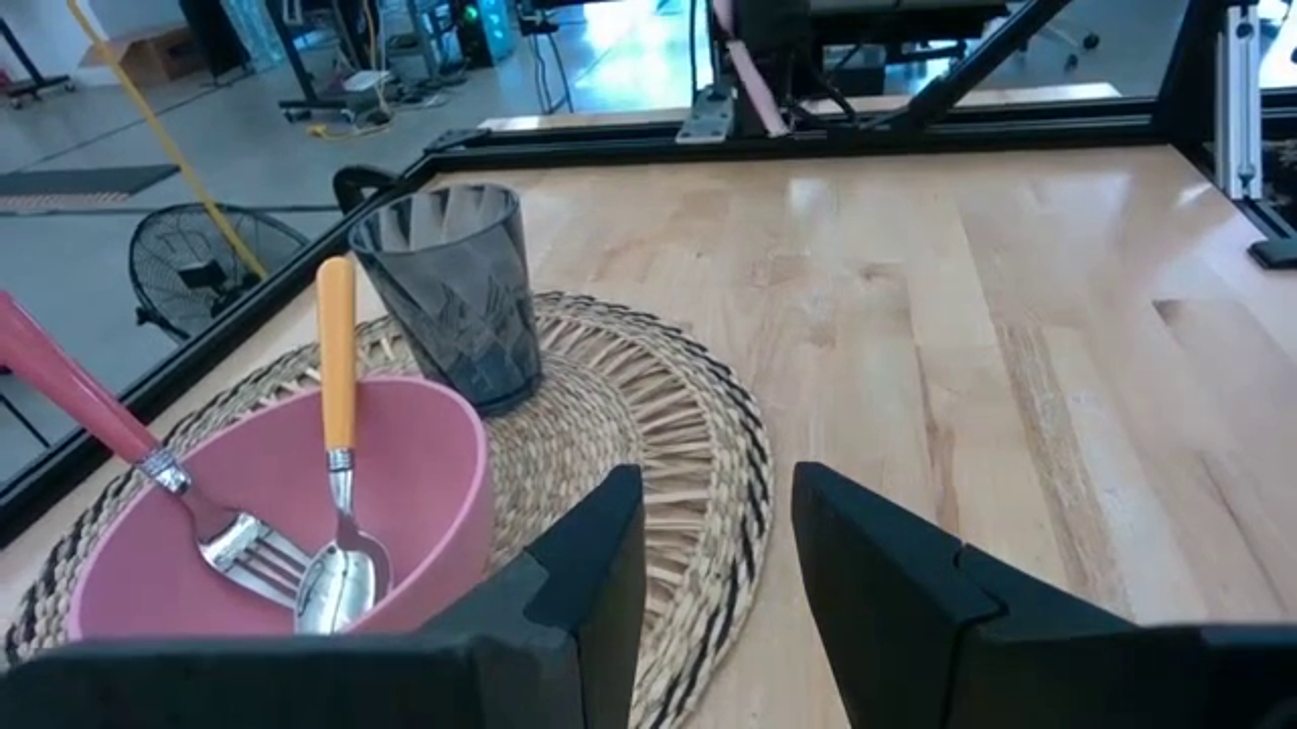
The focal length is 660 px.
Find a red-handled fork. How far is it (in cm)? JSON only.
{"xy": [250, 553], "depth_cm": 28.3}
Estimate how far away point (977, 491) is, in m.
0.310
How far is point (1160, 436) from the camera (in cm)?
32.1
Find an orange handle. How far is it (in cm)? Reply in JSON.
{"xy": [335, 276], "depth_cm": 31.1}
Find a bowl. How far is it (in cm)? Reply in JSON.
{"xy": [150, 594], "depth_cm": 25.3}
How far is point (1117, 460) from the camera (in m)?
0.313
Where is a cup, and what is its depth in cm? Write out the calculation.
Pixel: (475, 264)
Edge pixels: (389, 311), (530, 292)
Size in pixels = √((530 - 389)² + (311 - 292)²) = 142 px
Actual size ≈ 7.3 cm
Depth = focal length · actual size / size in pixels = 660 · 7.3 / 142 = 33.9 cm
